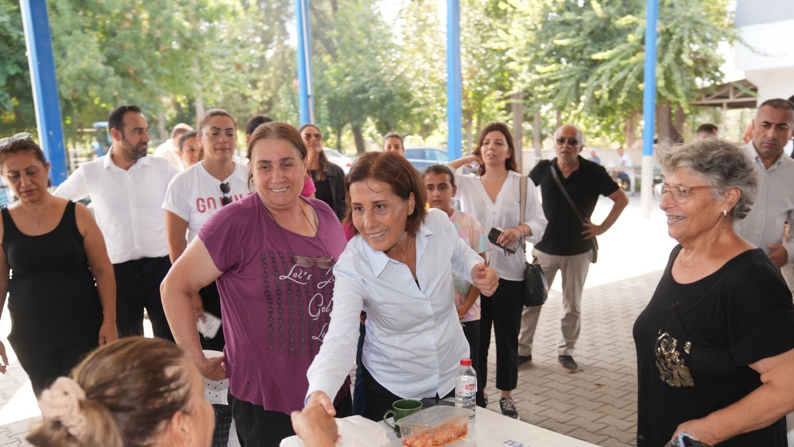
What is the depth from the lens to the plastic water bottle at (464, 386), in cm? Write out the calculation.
Opposite edges: (469, 357), (469, 422)
Physical span across the view ≈ 23.3 cm
Apparent span = 422 - 357 = 65 px
Focal length ≈ 680 px
Distance from the camera = focal length * physical span / apparent span = 680 * 23.3 / 65 = 243.8 cm
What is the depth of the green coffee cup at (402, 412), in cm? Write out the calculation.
Opposite edges: (421, 403), (396, 435)
Physical span across the view ≈ 13.8 cm
Apparent span = sqrt((421 - 396)^2 + (435 - 403)^2) = 41 px
Distance from the camera = focal length * physical span / apparent span = 680 * 13.8 / 41 = 228.9 cm
